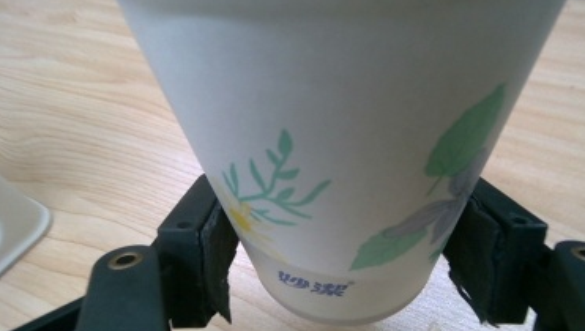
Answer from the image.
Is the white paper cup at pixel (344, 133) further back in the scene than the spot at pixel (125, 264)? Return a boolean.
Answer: false
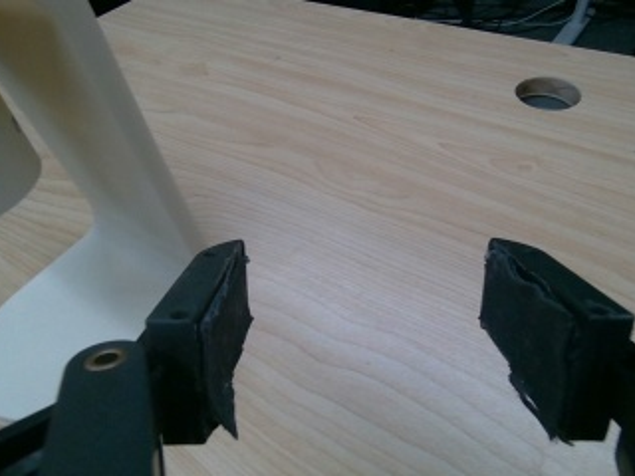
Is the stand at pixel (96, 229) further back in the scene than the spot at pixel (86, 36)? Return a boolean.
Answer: true
